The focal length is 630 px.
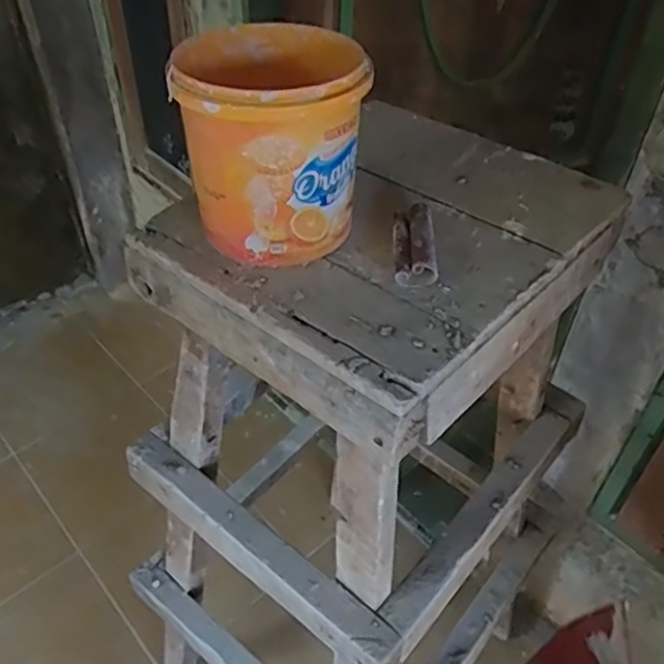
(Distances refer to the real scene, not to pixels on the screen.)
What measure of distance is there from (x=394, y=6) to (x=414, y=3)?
0.04m

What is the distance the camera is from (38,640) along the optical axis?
4.469 ft

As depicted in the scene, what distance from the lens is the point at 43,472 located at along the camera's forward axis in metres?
1.61

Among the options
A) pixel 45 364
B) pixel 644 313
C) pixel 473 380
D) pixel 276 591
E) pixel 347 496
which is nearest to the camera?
pixel 473 380

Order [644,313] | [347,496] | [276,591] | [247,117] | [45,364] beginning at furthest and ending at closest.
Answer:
1. [45,364]
2. [644,313]
3. [276,591]
4. [347,496]
5. [247,117]

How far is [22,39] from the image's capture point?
5.630 ft

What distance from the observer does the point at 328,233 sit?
562 millimetres

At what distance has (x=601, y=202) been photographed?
2.060 ft

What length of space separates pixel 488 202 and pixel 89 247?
1712mm

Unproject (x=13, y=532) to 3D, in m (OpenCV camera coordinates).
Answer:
(-0.750, 0.471, 1.480)

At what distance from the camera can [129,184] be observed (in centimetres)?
195.7

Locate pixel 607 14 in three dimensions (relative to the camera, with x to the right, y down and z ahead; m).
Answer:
(0.511, -0.590, 1.167)

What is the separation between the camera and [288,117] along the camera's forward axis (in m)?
0.47

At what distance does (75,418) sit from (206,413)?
116.6 centimetres

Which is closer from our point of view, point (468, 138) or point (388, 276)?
point (388, 276)

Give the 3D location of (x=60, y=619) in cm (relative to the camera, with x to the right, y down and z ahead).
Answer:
(-60.1, 63.5, 139.1)

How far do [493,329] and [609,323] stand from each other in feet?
1.57

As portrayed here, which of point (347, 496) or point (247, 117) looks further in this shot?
point (347, 496)

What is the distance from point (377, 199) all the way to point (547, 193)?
0.17 m

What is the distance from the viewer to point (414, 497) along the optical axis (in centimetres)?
163.0

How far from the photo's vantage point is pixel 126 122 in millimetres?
1895

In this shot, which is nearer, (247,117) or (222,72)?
(247,117)

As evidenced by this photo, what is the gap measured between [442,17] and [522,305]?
0.87 m
